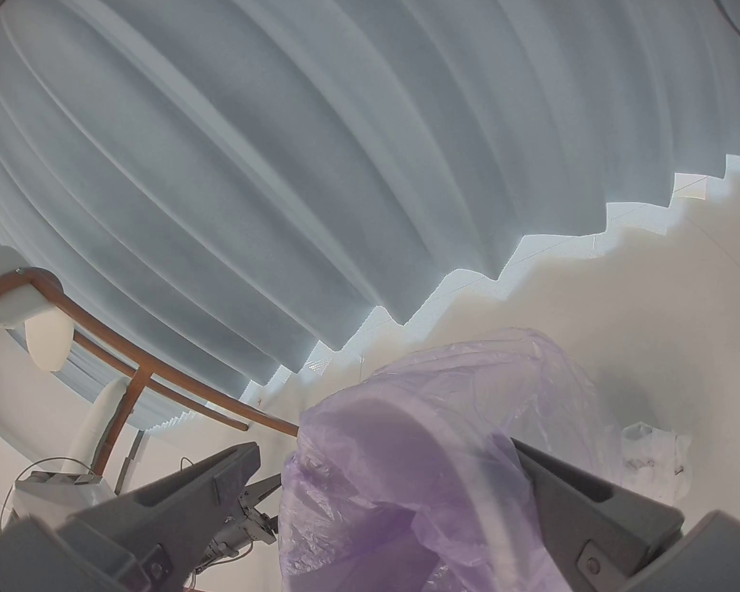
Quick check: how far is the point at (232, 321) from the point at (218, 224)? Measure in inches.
roughly 10.0 in

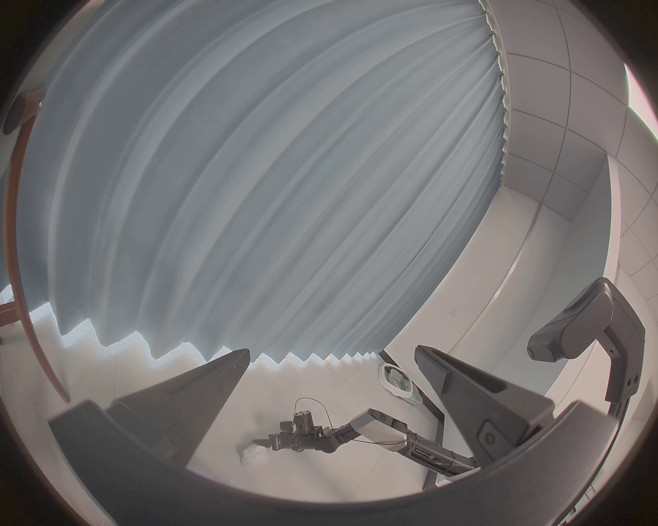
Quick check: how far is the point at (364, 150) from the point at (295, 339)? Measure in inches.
roughly 33.5 in

